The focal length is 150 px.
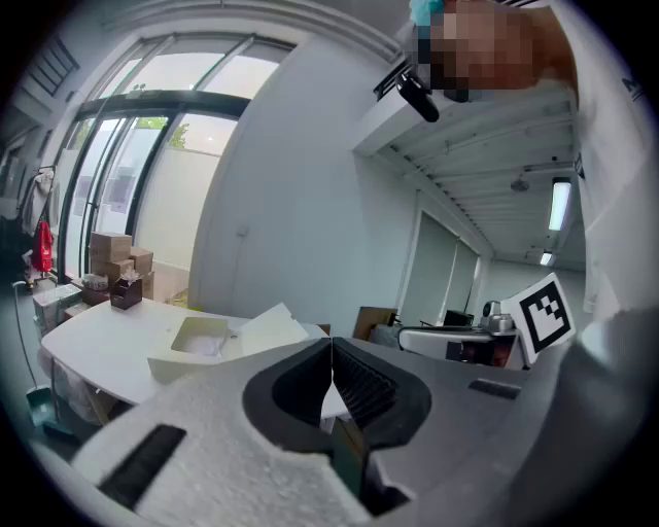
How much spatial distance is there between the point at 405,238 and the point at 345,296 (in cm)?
113.3

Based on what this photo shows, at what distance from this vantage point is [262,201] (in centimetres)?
120.6

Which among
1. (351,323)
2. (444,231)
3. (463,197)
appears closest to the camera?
(351,323)

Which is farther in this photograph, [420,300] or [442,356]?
[420,300]

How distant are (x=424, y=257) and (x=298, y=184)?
232.9cm

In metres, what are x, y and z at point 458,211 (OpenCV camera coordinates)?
(2.447, -0.969, 2.381)

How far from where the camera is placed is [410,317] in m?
2.456

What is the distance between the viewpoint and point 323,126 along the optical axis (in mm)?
1334

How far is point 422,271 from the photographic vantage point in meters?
2.459

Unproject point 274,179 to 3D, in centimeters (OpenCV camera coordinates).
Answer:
(-48.4, -72.5, 122.4)

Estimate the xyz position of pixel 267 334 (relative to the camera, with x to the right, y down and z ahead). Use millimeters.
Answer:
(-247, 284, 559)

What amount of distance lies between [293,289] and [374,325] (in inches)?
44.67

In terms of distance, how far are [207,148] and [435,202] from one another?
321.0 cm

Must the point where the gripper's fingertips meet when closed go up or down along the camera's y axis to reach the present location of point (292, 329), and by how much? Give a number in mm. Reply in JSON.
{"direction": "down", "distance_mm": 197}

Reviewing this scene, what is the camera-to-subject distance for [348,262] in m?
1.611

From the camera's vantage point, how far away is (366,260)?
1704 mm

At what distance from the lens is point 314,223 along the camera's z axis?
141.7cm

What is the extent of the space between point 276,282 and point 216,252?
1.844 feet

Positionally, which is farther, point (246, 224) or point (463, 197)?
point (463, 197)

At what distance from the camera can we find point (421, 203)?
79.97 inches

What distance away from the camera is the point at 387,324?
1874mm

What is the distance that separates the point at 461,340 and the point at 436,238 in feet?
10.264

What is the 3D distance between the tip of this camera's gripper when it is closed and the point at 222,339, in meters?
0.646

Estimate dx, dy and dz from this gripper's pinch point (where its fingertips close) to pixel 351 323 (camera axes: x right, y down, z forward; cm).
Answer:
(24.4, 65.7, 160.7)

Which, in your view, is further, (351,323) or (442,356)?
(351,323)

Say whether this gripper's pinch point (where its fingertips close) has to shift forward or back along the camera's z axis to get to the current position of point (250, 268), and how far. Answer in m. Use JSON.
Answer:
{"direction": "forward", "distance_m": 1.115}

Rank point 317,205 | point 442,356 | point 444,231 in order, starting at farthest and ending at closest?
point 444,231 → point 317,205 → point 442,356
